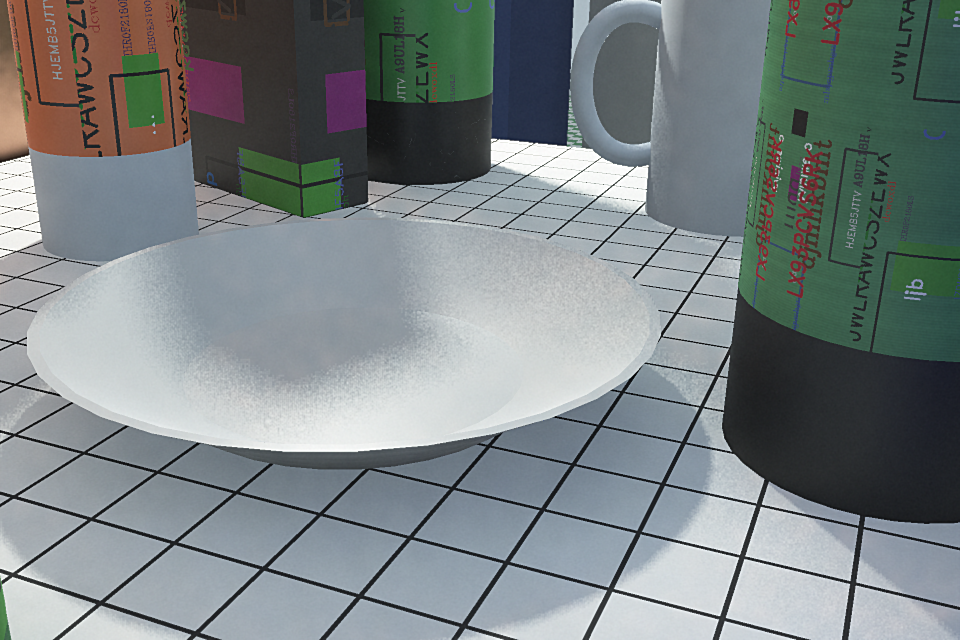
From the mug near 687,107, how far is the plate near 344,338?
0.191 m.
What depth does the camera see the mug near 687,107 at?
0.427 m.
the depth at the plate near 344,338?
0.318 m.
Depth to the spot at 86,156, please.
0.378 m.
